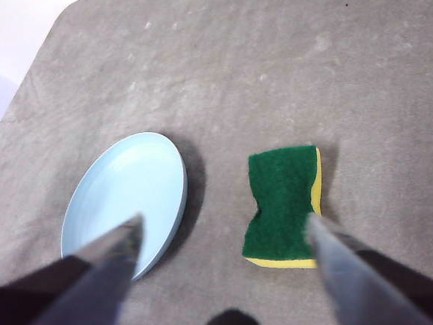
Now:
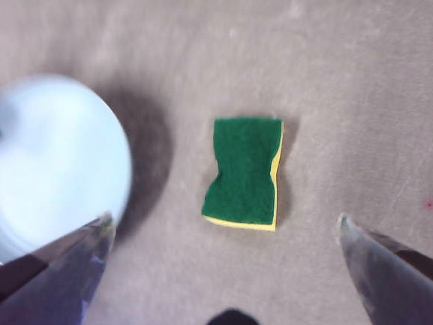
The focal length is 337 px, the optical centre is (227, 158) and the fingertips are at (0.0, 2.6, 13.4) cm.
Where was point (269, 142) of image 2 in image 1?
[304, 169]
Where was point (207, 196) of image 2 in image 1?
[247, 235]
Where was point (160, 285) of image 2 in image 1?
out of view
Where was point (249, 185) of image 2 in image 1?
[288, 216]
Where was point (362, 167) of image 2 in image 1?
[416, 184]
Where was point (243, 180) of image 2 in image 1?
[281, 212]
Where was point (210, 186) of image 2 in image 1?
[249, 224]
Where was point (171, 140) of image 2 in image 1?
[213, 187]
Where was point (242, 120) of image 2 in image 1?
[274, 152]
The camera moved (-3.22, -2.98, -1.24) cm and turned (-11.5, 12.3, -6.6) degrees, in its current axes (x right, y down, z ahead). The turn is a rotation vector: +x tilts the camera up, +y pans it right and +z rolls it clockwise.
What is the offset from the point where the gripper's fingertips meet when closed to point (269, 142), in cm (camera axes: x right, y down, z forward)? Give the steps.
Match in image 1: (304, 169)
Lens distortion: small
With the camera's turn undone = (304, 169) rotated by (11.5, -12.3, 6.6) degrees = (233, 106)
Disparity in x = 233 - 269 = -36 px
Pixels from centre = 233 - 227 = 6 px
Depth = (focal length * move right - pixels from centre * move ahead) / disparity = (337 * (-3.22) - 6 * (-1.24)) / (-36) = (-1085.14 - (-7.44)) / (-36) = -1077.7 / (-36) = 29.9 cm
Right of the camera = (x - centre x) * depth / focal length = (269 - 227) * 29.9 / 337 = 3.7 cm
Down from the camera = (y - centre y) * depth / focal length = (142 - 158) * 29.9 / 337 = -1.4 cm
Offset = (right, down, depth) - fingertips = (3.7, -1.4, 29.9) - (0.0, 2.6, 13.4) = (3.7, -4.0, 16.5) cm
Between the fingers? no
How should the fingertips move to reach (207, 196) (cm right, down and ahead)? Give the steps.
Match in image 1: (247, 235)
Lens distortion: small
With the camera's turn undone = (247, 235) rotated by (11.5, -12.3, 6.6) degrees = (169, 164)
Disparity in x = 169 - 207 = -38 px
Pixels from centre = 169 - 227 = -58 px
Depth = (focal length * move right - pixels from centre * move ahead) / disparity = (337 * (-3.22) - (-58) * (-1.24)) / (-38) = (-1085.14 - 71.92) / (-38) = -1157.06 / (-38) = 30.4 cm
Right of the camera = (x - centre x) * depth / focal length = (207 - 227) * 30.4 / 337 = -1.8 cm
Down from the camera = (y - centre y) * depth / focal length = (196 - 158) * 30.4 / 337 = 3.4 cm
Offset = (right, down, depth) - fingertips = (-1.8, 3.4, 30.4) - (0.0, 2.6, 13.4) = (-1.8, 0.8, 17.0) cm
Between the fingers? no
